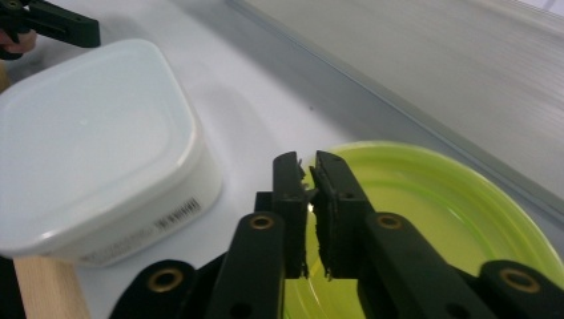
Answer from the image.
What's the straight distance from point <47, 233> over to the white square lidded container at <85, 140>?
About 5.0 cm
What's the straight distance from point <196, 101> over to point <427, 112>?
About 18.1 cm
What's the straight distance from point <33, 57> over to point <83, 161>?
About 25.4 cm
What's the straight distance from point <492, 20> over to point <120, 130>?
About 28.9 cm
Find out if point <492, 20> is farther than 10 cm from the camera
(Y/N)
Y
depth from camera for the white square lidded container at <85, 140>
About 15.0 cm
